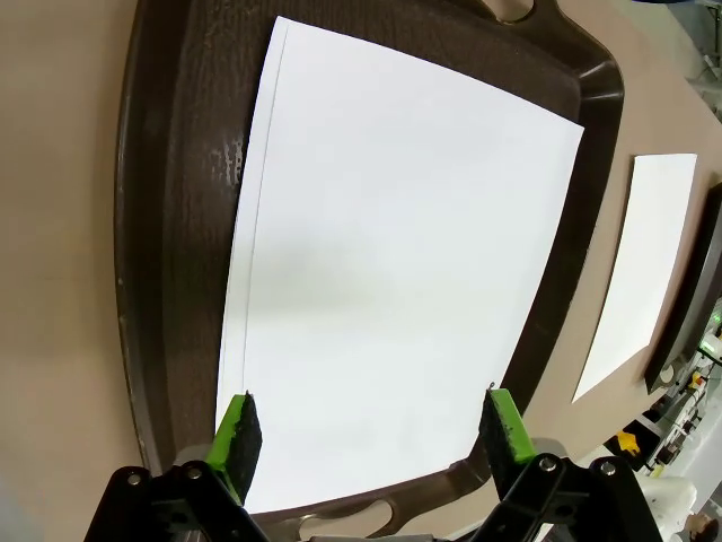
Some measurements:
What's the difference between how far the point at 503,131 is and how far the point at 128,207 is from the camera?
Answer:
3.4 inches
Tell me if the point at 700,290 is farther away than the point at 52,210. (Y/N)
Answer:
Y
For this image, determine the depth of the point at 622,442.
Answer:
87.8 inches
From where this photo was taken, how far away is the point at 573,360?
Answer:
15.7 inches
Estimate how far from the lens the point at 544,42 is.
Answer:
7.9 inches
Straight-line distance, the point at 503,131 to the point at 573,360?
Answer:
11.3 inches
Please compute the straight-line distance between the point at 622,442 and the point at 700,290.
Answer:
86.6 inches
